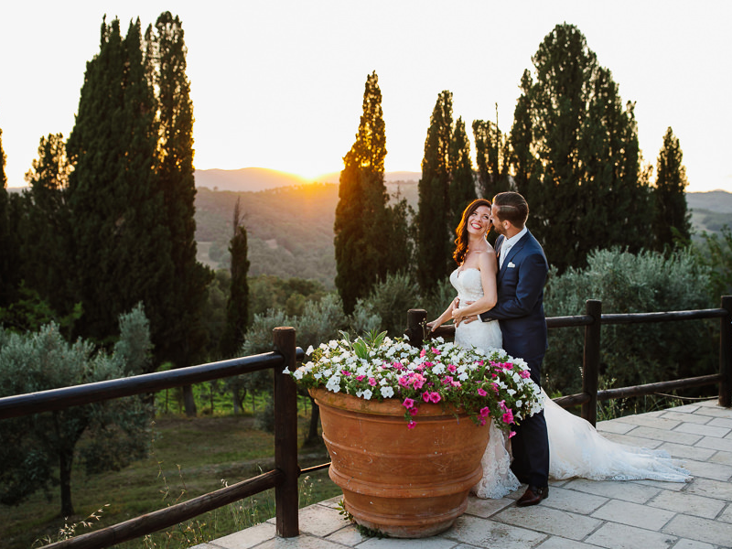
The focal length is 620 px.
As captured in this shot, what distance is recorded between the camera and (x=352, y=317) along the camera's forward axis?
64.9 feet

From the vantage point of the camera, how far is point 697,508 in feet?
11.8

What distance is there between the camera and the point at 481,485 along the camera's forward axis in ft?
12.1

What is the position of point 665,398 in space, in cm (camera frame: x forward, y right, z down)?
(998, 483, 200)

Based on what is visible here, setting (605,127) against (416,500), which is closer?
(416,500)

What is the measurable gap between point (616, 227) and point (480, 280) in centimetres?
1571

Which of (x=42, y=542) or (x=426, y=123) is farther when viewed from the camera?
(x=426, y=123)

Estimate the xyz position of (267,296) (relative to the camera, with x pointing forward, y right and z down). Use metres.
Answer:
(36.45, -5.76, 1.32)

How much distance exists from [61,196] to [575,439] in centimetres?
1922

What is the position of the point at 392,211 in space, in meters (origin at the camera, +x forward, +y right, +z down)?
(22.46, 0.98, -2.27)

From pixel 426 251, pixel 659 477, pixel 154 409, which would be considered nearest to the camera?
pixel 659 477

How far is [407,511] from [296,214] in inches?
2681

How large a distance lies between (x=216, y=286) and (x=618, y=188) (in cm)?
2477

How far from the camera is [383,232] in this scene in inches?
868

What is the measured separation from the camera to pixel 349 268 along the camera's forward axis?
2224 cm

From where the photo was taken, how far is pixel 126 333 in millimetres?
17284

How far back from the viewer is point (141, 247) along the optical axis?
60.7 feet

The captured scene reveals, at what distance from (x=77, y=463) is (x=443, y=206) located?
14243mm

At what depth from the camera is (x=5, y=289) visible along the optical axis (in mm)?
20008

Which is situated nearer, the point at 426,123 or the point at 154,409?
the point at 154,409

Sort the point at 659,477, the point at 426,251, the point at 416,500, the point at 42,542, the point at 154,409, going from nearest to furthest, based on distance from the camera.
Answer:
the point at 416,500 < the point at 659,477 < the point at 42,542 < the point at 154,409 < the point at 426,251

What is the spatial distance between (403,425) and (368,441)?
198 millimetres

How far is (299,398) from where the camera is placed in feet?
68.3
